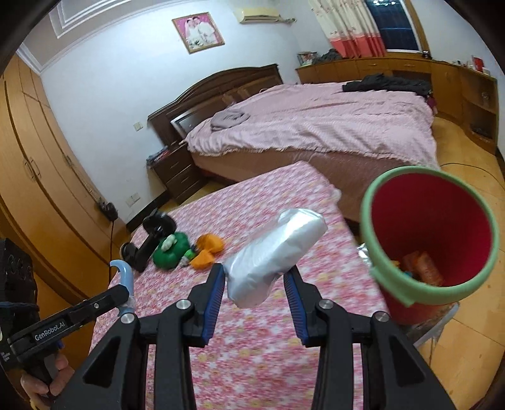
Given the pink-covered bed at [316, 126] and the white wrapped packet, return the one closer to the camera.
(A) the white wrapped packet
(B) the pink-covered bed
(A)
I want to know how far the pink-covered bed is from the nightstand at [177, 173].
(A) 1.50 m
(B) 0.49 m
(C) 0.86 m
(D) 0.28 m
(A)
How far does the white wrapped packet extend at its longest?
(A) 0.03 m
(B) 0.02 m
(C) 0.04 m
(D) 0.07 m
(D)
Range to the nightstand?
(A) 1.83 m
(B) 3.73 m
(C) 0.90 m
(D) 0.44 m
(A)
